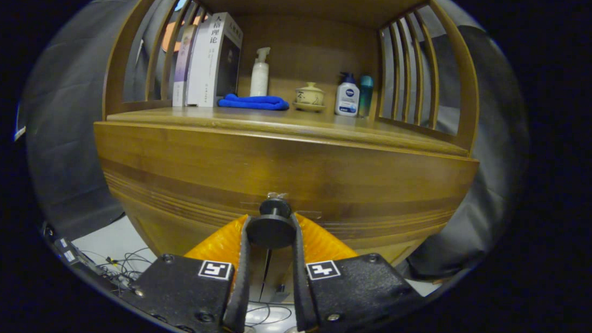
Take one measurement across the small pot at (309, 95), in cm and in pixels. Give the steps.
Actual size: about 6.9 cm
Edges: (295, 91), (324, 94)
Size in the image = sqrt((324 - 295)^2 + (94 - 91)^2) = 29 px
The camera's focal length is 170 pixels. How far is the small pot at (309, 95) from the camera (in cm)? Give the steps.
Depth = focal length * actual size / size in the image = 170 * 6.9 / 29 = 40.4 cm
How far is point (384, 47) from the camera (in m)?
0.34
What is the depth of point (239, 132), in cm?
13.9
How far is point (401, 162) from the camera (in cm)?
13.1
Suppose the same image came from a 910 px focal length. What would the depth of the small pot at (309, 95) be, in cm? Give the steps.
Depth = focal length * actual size / size in the image = 910 * 6.9 / 29 = 216.5 cm
